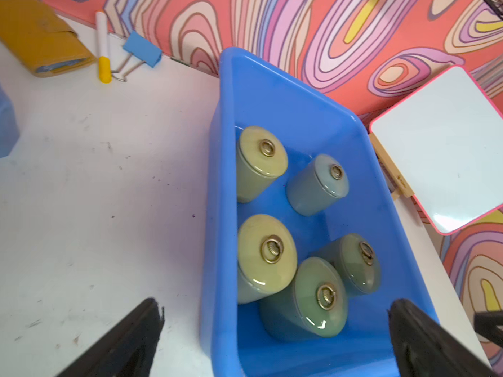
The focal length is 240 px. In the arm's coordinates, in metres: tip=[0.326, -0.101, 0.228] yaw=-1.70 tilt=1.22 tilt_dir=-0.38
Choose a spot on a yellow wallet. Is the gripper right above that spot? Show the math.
Yellow wallet: pixel (39, 37)
Spot straight below the gripper: (152, 355)
Error right in the picture ≈ -0.231 m
Error up in the picture ≈ 0.299 m
Picture right, in the arm's axes = (cos(yaw), sin(yaw)) = (cos(-1.70), sin(-1.70)) = (-0.129, -0.992)
Picture up, in the arm's axes = (-sin(yaw), cos(yaw)) = (0.992, -0.129)
Move = error right × picture right + error up × picture up = -0.231 × (-0.129, -0.992) + 0.299 × (0.992, -0.129) = (0.326, 0.191) m
Goal = tip + move = (0.326, -0.101) + (0.326, 0.191) = (0.652, 0.090) m
Distance to move = √(0.326² + 0.191²) = 0.378 m
Lined up (within 0.02 m)? 0.378 ≥ 0.02, so no
